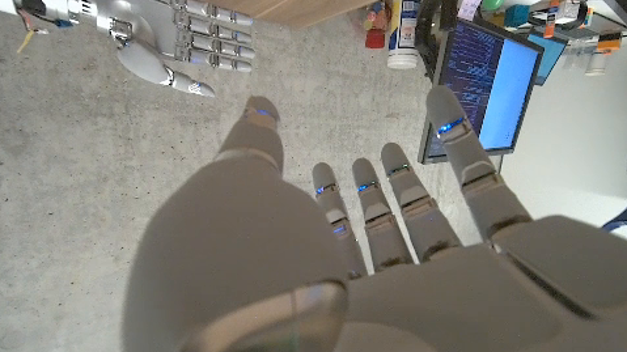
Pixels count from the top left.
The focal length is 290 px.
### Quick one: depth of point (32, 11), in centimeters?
35.8 centimeters

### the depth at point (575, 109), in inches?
69.0 inches

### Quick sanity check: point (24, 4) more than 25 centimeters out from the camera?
yes

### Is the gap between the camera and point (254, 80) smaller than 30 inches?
no

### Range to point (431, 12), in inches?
33.8 inches

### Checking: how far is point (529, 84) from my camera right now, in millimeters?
1136 millimeters

